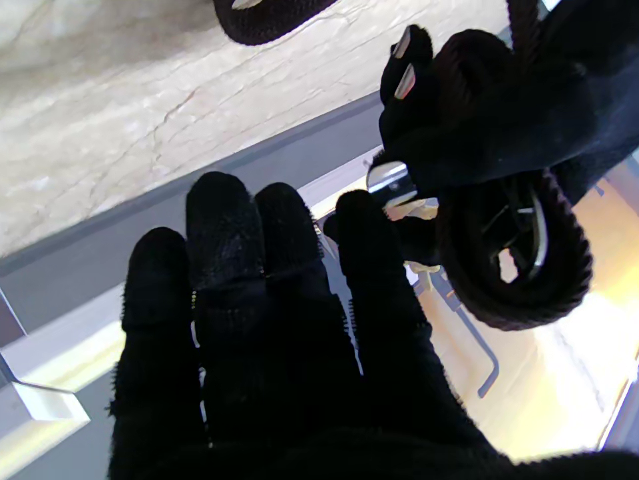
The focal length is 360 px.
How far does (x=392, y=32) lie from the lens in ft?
1.43

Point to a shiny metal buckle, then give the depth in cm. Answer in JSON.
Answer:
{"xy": [392, 180], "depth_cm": 11.7}

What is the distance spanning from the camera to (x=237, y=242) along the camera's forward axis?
90 mm

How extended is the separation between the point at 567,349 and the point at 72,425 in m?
0.68

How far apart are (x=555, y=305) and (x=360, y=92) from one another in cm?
53.6

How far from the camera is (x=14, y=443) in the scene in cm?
31.8

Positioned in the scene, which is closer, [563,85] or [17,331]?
[563,85]

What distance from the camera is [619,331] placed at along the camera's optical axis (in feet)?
2.11

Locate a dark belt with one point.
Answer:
[512,260]

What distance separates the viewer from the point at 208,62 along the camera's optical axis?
0.913 ft

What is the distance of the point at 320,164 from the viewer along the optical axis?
21.03 inches

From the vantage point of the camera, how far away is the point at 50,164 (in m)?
0.28

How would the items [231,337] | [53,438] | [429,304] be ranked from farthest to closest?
1. [429,304]
2. [53,438]
3. [231,337]

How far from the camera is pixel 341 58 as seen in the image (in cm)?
41.8

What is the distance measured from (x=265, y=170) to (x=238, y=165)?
0.04m

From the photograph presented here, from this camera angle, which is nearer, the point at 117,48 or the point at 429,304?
the point at 117,48

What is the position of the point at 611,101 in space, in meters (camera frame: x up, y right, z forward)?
(0.041, 0.087, 0.105)

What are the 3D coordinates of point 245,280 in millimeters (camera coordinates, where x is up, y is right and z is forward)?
(-10, -18, 91)

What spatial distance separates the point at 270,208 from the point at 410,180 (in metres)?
0.04
